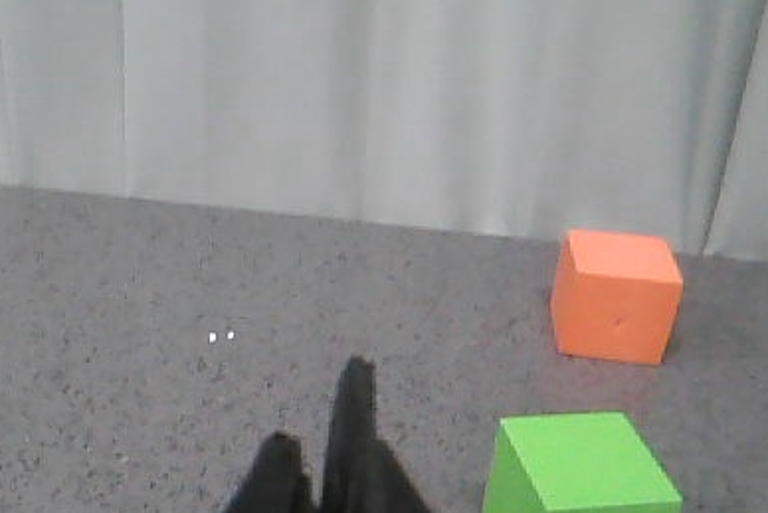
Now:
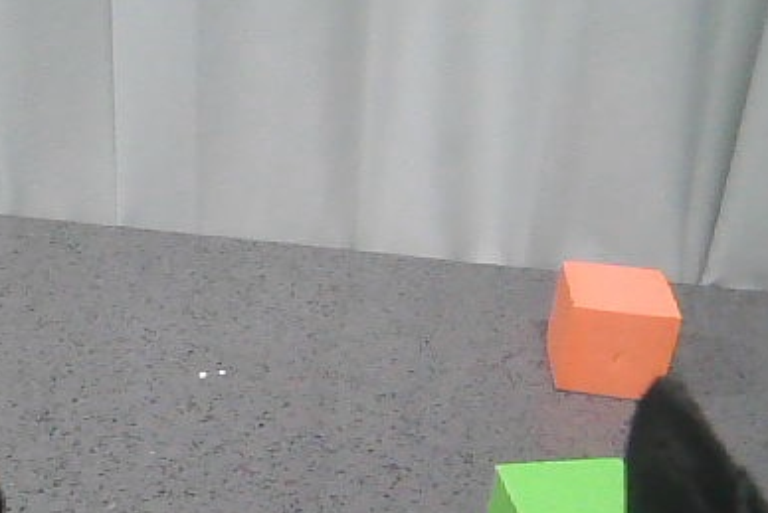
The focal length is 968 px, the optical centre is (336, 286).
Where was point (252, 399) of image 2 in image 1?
[261, 360]
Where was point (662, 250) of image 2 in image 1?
[664, 223]
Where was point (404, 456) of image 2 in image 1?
[410, 415]
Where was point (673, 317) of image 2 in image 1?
[676, 283]
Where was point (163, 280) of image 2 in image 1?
[172, 248]
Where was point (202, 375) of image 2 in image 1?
[212, 338]
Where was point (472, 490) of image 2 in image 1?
[476, 446]
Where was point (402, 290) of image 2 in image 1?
[408, 259]
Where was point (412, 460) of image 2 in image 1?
[418, 419]
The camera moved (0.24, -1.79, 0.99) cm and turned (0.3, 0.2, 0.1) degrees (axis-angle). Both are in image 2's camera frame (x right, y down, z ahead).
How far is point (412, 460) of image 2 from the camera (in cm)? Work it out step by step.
In image 1: (418, 419)
Lens distortion: small
Corrected for the turn = (418, 419) rotated by (-0.3, -0.2, -0.1) degrees = (415, 424)
Parallax in y = 424 - 460 = -36 px
Pixels from centre = 424 - 286 = 138 px
Depth = (focal length * move down - pixels from centre * move ahead) / parallax = (968 * (-1.79) - 138 * 0.99) / (-36) = (-1732.72 - 136.62) / (-36) = -1869.34 / (-36) = 51.9 cm
